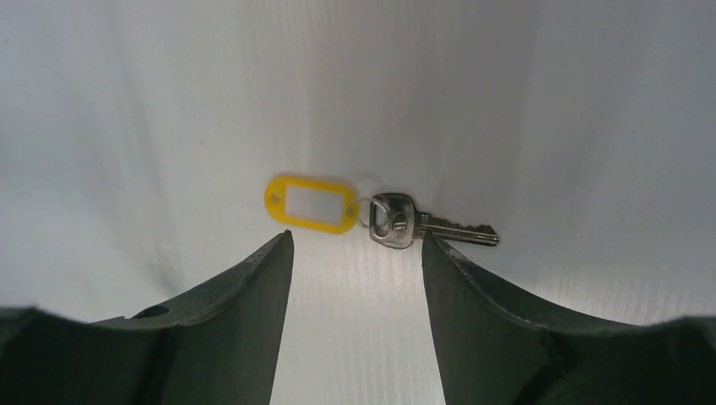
From the look of it, pixel (x=414, y=35) is 5.3 inches from the camera.
Of pixel (x=597, y=315) and pixel (x=670, y=56), the one in front from the camera's view is pixel (x=670, y=56).
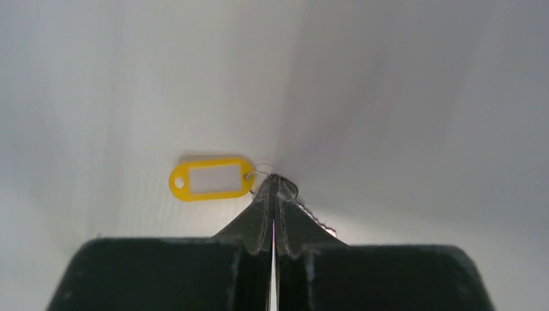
From the look of it, pixel (x=1, y=115) is 7.1 inches from the camera.
Of pixel (x=56, y=94) and pixel (x=107, y=264), the one in front from the camera's view is pixel (x=107, y=264).
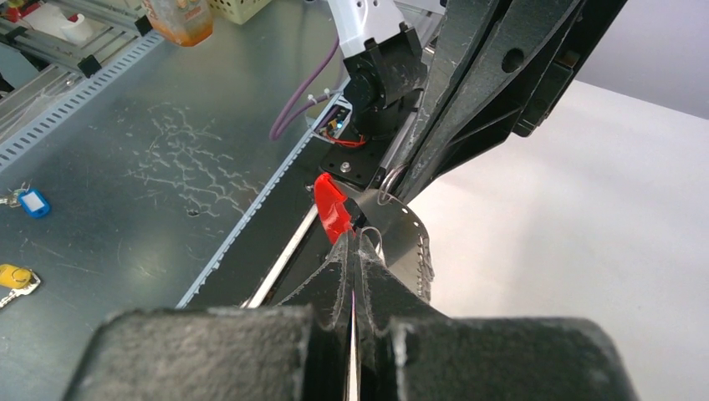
From the look of it, pixel (x=81, y=261) is 16.4 inches from the camera.
Of pixel (x=542, y=27) and pixel (x=675, y=142), the one in front from the camera's view is pixel (x=542, y=27).
